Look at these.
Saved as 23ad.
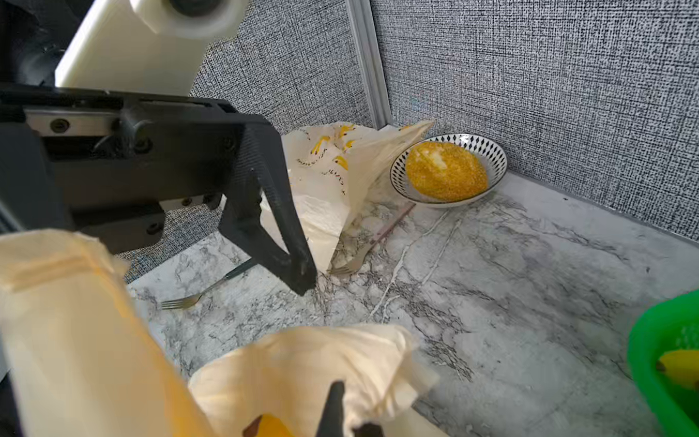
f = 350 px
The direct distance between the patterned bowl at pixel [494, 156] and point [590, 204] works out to 16.9 cm.
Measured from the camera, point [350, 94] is 89.7 cm away.
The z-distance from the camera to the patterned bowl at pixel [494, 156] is 63.6 cm.
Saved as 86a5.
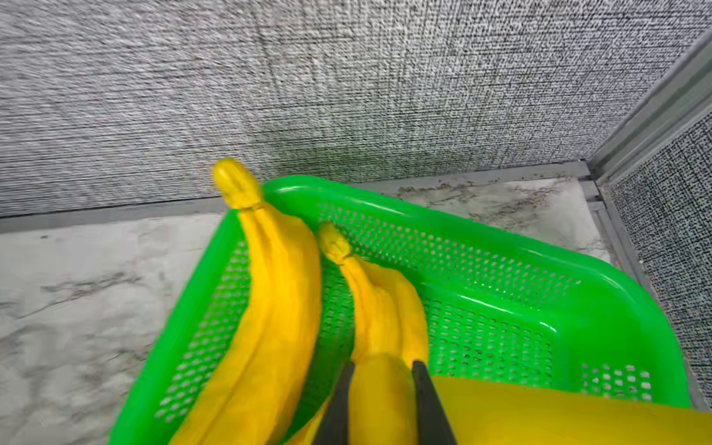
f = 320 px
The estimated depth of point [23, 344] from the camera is 35.3 cm.
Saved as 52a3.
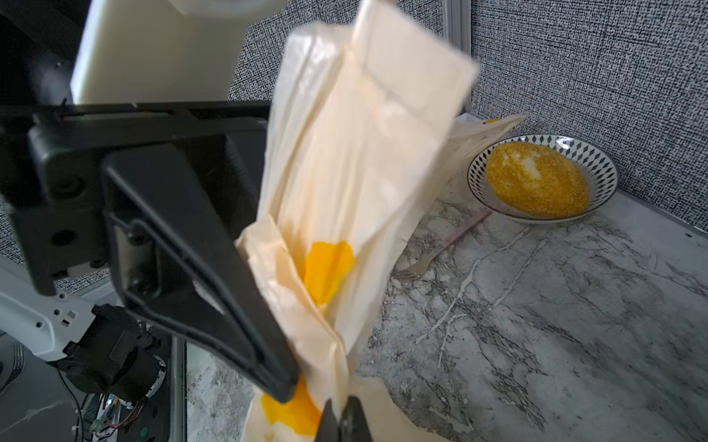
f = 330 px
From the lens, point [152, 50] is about 9.8 cm away.
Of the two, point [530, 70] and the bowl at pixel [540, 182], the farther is point [530, 70].
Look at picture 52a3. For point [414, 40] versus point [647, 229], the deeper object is point [647, 229].
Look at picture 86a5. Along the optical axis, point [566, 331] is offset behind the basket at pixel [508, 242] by 5.0 cm.
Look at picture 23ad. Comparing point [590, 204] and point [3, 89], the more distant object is point [590, 204].
